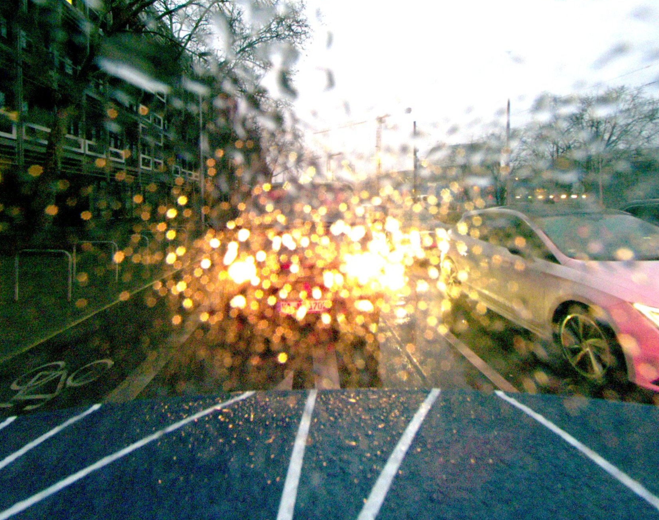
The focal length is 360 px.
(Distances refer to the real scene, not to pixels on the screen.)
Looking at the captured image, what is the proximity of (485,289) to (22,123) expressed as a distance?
65.3 ft

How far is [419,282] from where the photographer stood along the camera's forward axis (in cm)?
980

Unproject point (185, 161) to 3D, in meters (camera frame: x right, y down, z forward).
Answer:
(-17.35, -11.86, 41.48)

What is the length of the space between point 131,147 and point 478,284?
102 feet

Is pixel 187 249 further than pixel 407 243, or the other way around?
pixel 187 249

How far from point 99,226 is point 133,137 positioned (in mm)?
8844

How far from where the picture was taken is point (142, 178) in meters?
27.9

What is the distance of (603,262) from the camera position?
14.7 feet

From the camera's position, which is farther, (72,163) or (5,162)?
(72,163)

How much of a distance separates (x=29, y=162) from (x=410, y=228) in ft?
62.7

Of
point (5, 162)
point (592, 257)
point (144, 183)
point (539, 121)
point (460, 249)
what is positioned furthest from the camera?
point (539, 121)

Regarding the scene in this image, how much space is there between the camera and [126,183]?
89.7 ft

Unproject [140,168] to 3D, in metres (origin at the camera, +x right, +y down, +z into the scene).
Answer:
(-14.91, -7.22, 27.13)

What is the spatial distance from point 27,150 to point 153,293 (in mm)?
14280

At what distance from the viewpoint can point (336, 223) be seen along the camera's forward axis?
531 centimetres

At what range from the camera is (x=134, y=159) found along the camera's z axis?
2815cm

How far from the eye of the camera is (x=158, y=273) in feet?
30.1

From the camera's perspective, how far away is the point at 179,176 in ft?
118

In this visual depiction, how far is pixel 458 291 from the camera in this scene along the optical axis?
18.1 ft

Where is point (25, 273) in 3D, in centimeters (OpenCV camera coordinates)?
(-751, 31, 874)

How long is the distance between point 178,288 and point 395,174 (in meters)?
37.9

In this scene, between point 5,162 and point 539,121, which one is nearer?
point 5,162

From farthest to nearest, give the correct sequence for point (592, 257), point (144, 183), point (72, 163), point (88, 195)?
point (144, 183) > point (88, 195) > point (72, 163) > point (592, 257)
